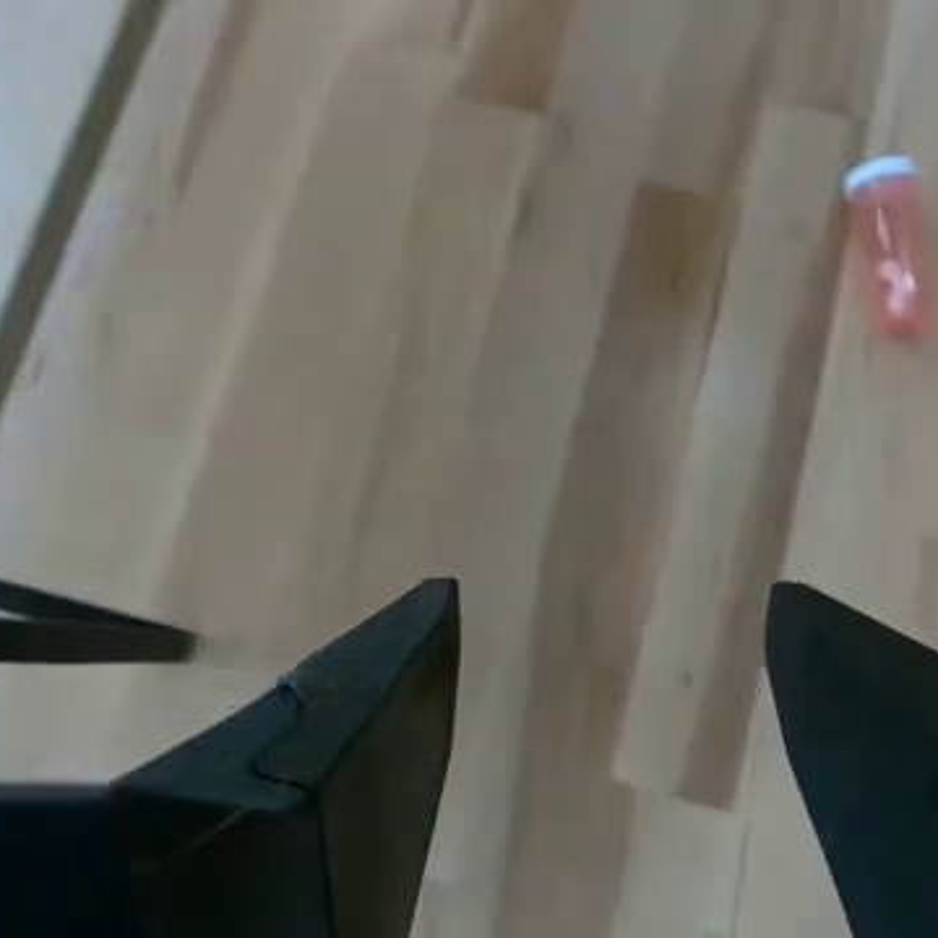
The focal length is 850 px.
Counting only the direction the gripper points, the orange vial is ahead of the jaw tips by 23.8 centimeters.
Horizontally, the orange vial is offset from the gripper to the right.
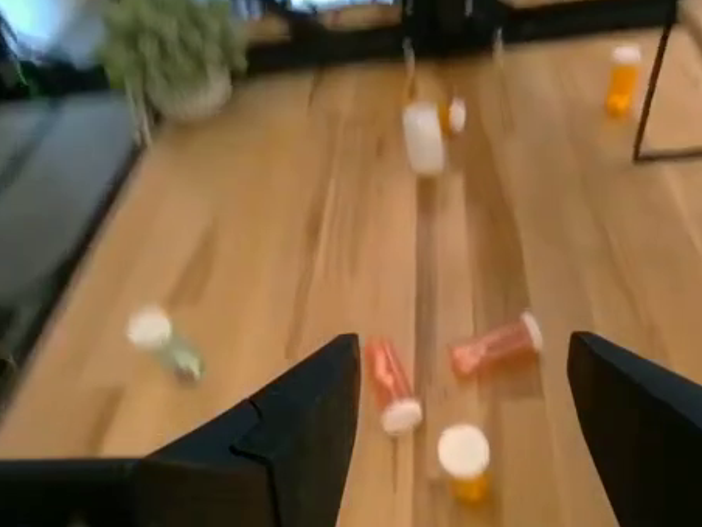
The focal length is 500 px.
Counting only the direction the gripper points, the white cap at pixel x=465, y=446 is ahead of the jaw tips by 11.3 centimeters.
